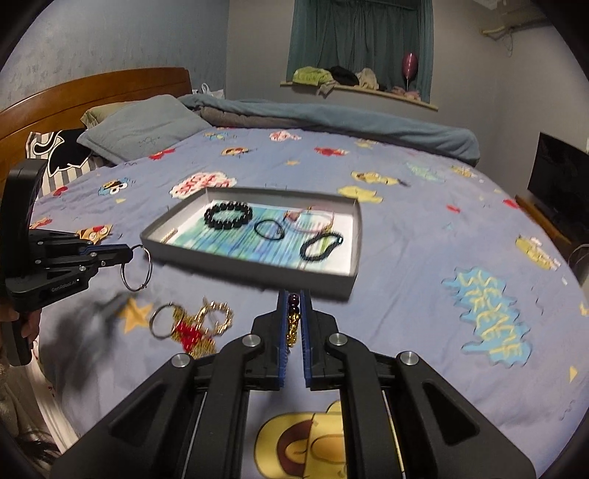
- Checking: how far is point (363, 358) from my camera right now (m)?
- Its depth is about 0.062 metres.
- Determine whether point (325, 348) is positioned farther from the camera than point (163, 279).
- No.
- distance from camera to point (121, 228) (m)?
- The depth is 0.345 metres.
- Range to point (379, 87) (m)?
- That's 1.900 metres.
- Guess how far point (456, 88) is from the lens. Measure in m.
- Roughly 1.399 metres.
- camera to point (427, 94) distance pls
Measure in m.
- Point (427, 94) sits about 1.577 metres away.
